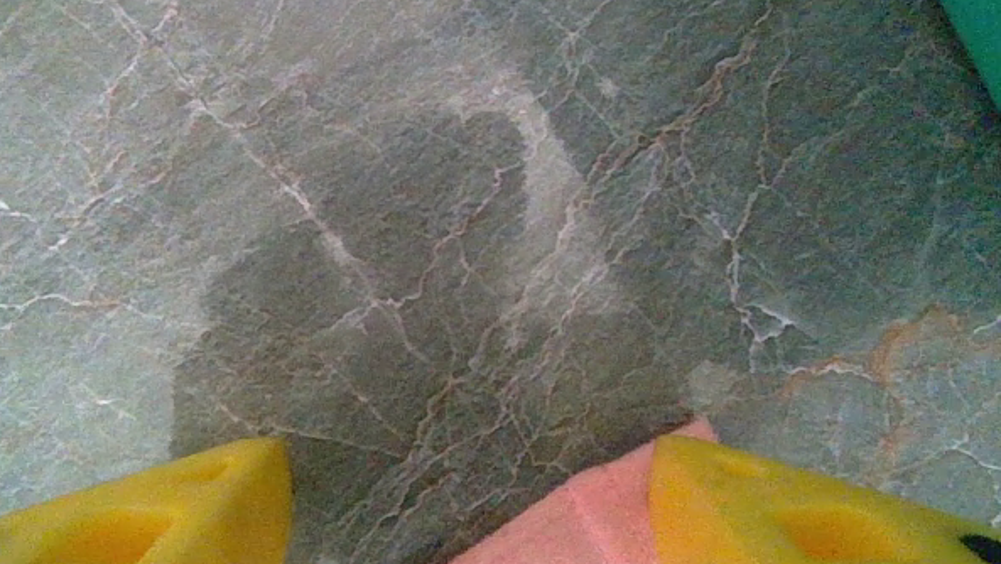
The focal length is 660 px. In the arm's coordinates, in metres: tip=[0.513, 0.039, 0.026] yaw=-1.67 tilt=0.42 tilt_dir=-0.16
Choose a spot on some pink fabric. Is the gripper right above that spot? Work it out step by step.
Pink fabric: pixel (571, 563)
Where the gripper would land: (469, 454)
Error right in the picture ≈ 0.016 m
Error up in the picture ≈ -0.018 m
Picture right, in the arm's axes = (cos(yaw), sin(yaw)) = (cos(-1.67), sin(-1.67)) = (-0.099, -0.995)
Picture up, in the arm's axes = (-sin(yaw), cos(yaw)) = (0.995, -0.099)
Move = error right × picture right + error up × picture up = 0.016 × (-0.099, -0.995) + (-0.018) × (0.995, -0.099) = (-0.019, -0.014) m
Target = tip + move = (0.513, 0.039) + (-0.019, -0.014) = (0.494, 0.025) m
Distance to move = √((-0.019)² + (-0.014)²) = 0.024 m
Lined up (within 0.02 m)? 0.024 ≥ 0.02, so no
